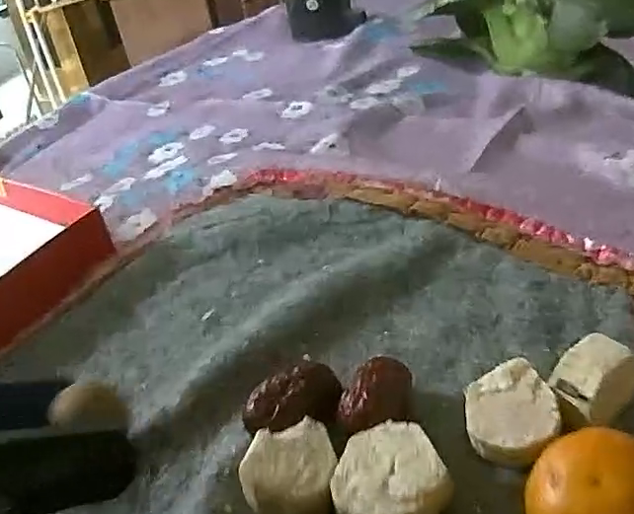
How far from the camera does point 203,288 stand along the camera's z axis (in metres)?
0.23

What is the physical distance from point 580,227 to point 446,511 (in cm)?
13.8

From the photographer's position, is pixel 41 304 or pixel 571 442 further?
pixel 41 304

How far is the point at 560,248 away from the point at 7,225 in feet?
0.98

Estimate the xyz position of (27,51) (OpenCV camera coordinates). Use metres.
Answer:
(-1.099, -0.869, 2.107)

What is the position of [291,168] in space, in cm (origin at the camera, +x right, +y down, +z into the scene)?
(-1.3, -4.6, 30.7)

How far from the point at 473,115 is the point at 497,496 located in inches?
9.77

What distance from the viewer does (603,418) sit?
14.5cm

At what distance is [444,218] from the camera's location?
235mm

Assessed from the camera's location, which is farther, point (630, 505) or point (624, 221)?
point (624, 221)

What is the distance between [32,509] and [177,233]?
0.18 m

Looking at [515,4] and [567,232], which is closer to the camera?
[567,232]

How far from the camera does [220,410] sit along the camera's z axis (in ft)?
0.59

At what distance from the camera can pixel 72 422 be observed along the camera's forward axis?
0.13 metres

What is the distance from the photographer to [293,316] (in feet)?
0.67

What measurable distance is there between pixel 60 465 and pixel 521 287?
155 millimetres

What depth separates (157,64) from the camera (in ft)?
1.81

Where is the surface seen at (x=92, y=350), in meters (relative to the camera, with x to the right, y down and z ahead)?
(-0.085, 0.032, 0.218)

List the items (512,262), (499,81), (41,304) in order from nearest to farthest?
(512,262) < (41,304) < (499,81)

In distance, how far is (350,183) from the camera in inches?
10.63

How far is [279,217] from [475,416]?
133mm

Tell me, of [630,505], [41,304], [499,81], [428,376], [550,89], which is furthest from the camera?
[499,81]

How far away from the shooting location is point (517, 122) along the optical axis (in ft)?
1.05
